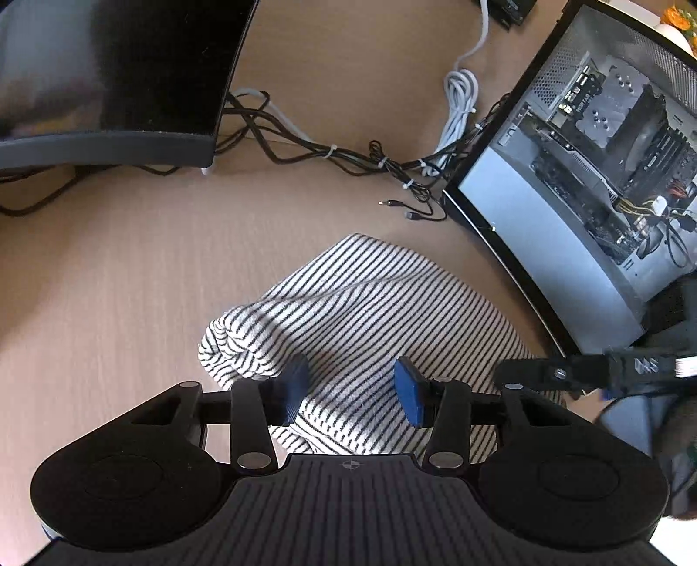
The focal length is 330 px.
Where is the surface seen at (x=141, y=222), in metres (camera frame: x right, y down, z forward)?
(-0.160, -0.049, 0.210)

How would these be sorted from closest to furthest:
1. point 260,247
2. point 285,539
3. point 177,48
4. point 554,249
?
1. point 285,539
2. point 177,48
3. point 260,247
4. point 554,249

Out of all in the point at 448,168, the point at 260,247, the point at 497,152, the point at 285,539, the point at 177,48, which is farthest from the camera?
the point at 448,168

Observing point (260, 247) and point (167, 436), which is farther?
point (260, 247)

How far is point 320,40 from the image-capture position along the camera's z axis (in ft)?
0.89

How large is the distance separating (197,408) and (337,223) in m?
0.26

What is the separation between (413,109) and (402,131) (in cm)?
3.7

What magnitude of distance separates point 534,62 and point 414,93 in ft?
0.58

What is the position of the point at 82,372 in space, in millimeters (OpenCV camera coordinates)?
(-148, 47, 129)

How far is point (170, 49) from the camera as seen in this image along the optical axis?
9.7 centimetres

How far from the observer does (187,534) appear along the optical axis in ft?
0.12

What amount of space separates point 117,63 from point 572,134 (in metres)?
0.46

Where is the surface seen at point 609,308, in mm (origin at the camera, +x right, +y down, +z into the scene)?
(287, 23, 277)

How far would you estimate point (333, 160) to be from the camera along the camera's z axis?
38.5cm

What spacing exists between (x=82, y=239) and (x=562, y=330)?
47.9cm

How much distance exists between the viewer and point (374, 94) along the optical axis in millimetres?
355

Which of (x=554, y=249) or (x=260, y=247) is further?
(x=554, y=249)

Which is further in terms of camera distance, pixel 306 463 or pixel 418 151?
pixel 418 151

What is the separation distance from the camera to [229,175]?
11.41 inches

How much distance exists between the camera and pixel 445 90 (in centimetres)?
38.4

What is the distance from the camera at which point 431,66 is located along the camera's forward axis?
346mm

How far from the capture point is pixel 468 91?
36.2 cm

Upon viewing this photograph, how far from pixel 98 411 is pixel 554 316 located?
1.426 ft
